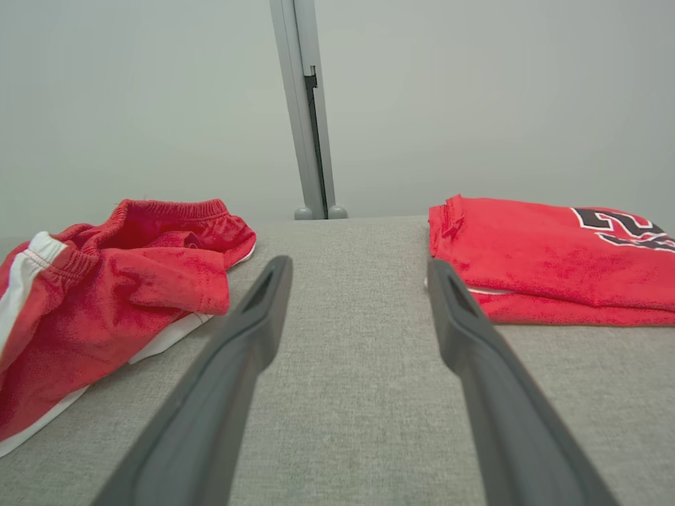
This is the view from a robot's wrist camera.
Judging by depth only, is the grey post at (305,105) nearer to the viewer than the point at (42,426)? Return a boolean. false
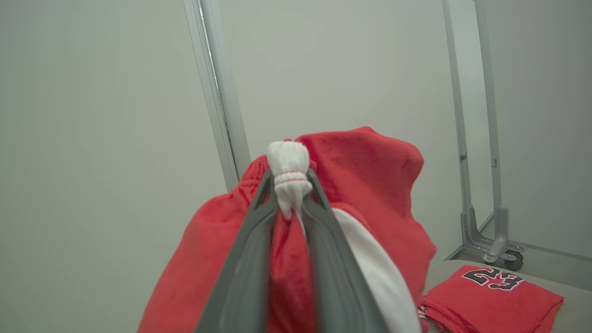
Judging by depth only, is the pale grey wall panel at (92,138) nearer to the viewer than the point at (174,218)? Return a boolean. true
